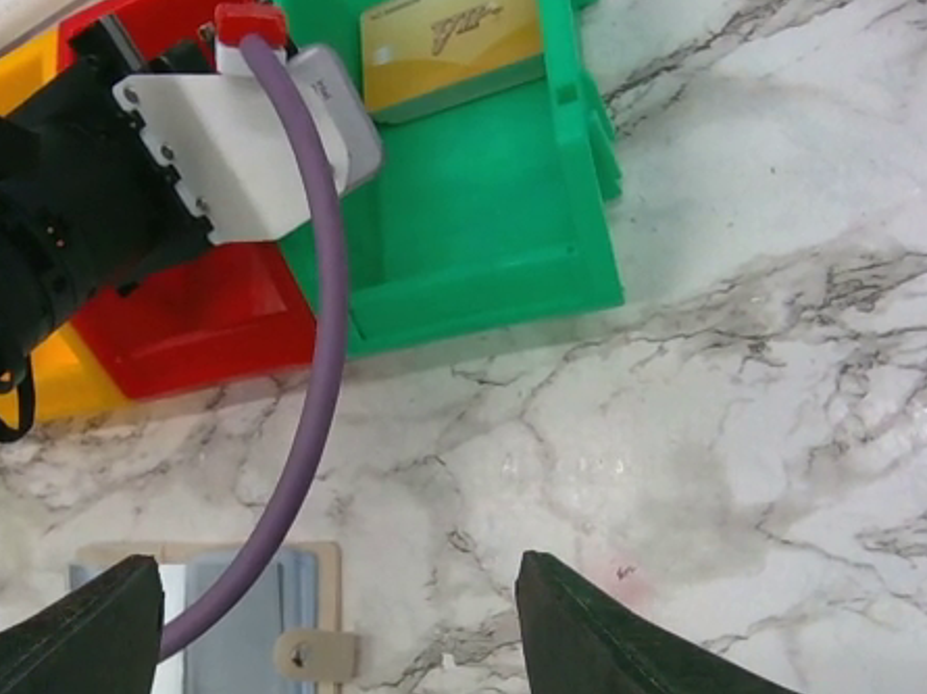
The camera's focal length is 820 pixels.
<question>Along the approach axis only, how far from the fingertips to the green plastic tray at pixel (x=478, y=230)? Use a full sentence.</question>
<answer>The forward offset of the green plastic tray at pixel (x=478, y=230) from the gripper's fingertips along the gripper's axis is 22.8 cm.</answer>
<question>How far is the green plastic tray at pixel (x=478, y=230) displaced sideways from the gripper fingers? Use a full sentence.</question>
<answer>The TCP must translate sideways to align with the green plastic tray at pixel (x=478, y=230), by 5.5 cm to the right.</answer>
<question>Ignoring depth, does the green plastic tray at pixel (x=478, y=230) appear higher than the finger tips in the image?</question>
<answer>Yes.</answer>
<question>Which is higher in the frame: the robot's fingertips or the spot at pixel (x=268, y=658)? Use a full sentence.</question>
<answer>In the frame, the robot's fingertips appear higher than the spot at pixel (x=268, y=658).</answer>
